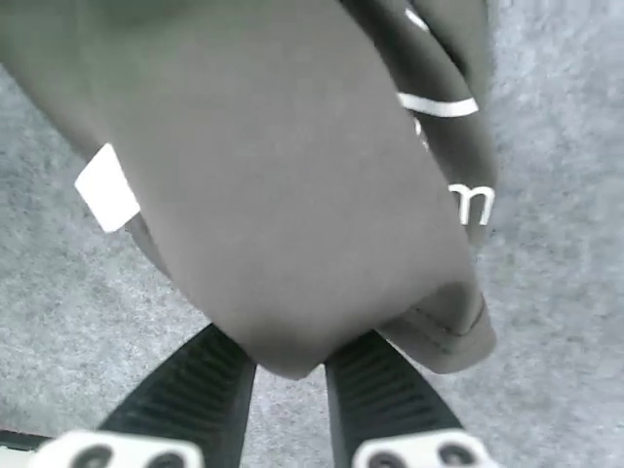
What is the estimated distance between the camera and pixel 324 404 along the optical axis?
217mm

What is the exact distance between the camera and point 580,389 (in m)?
0.21

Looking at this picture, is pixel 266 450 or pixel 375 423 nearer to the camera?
pixel 375 423

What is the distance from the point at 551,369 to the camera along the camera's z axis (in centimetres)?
20.2

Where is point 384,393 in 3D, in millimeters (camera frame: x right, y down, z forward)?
(13, 33, 93)

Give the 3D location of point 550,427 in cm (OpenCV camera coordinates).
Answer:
(11.4, 9.6, 22.0)

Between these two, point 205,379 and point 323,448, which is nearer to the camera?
point 205,379

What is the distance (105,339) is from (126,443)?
151 mm

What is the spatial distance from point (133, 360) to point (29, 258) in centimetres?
6.4

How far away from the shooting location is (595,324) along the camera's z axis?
0.621ft

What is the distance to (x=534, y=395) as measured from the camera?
210mm

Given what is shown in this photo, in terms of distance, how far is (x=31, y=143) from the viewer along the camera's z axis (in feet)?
0.53

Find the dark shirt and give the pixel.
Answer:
(284, 186)

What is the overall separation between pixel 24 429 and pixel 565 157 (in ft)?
0.95

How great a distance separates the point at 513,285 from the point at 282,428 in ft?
0.44

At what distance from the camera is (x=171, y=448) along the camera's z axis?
2.81 inches

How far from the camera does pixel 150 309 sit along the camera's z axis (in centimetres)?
19.5

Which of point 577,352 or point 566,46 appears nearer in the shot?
point 566,46
